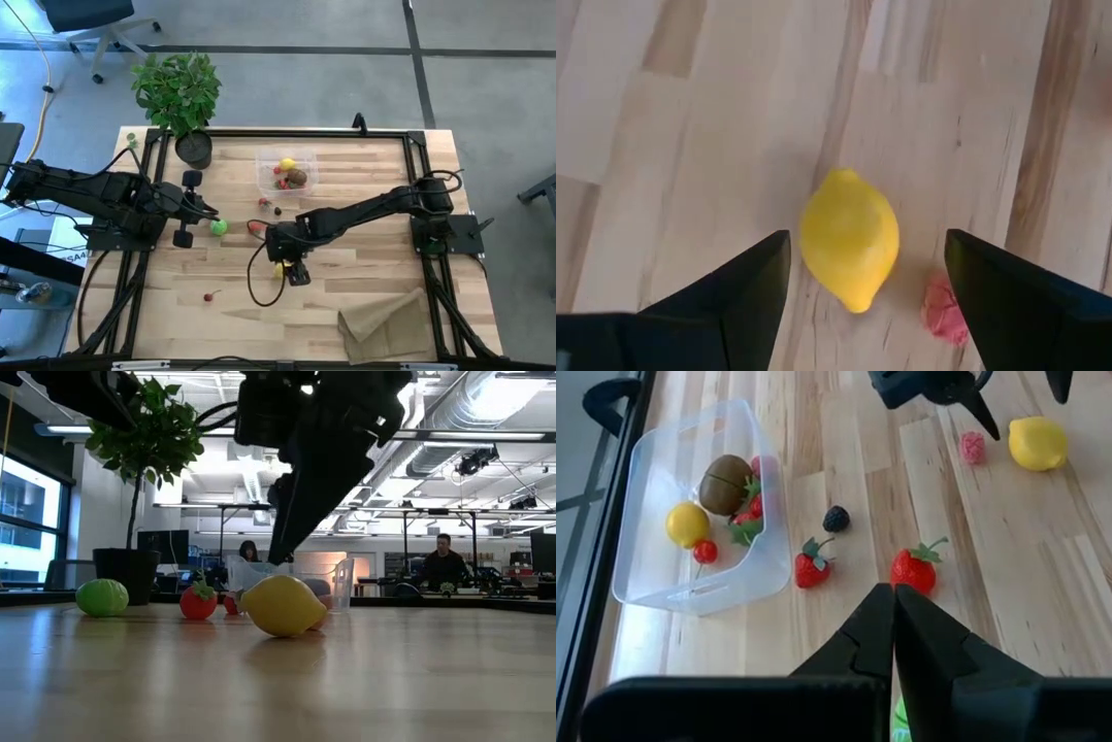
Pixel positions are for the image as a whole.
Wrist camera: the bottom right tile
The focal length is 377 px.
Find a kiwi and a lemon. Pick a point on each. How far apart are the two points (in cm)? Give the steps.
Kiwi: pixel (724, 482), depth ≈ 38.4 cm
Lemon: pixel (687, 524), depth ≈ 38.2 cm
Offset in the image plane ≈ 5.7 cm
Depth offset = 38.4 - 38.2 = 0.2 cm
Total distance = sqrt(offset in the image plane^2 + depth offset^2) = sqrt(5.7^2 + 0.2^2) = 5.7 cm
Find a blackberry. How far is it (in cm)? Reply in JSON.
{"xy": [836, 518], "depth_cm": 34.9}
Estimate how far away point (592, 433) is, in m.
2.146
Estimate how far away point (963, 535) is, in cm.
32.2
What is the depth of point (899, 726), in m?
0.271
